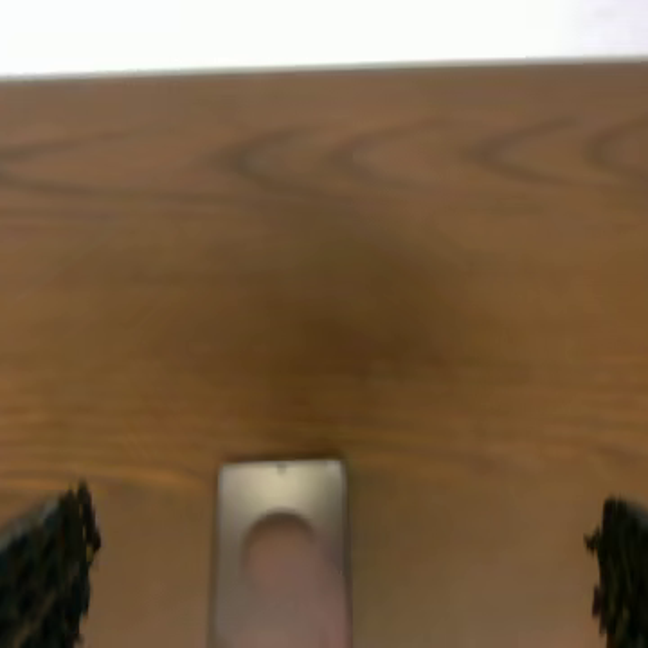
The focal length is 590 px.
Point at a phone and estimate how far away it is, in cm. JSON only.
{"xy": [283, 515], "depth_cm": 35.2}
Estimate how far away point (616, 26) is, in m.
0.491
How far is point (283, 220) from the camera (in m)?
0.455
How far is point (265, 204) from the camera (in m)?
0.461
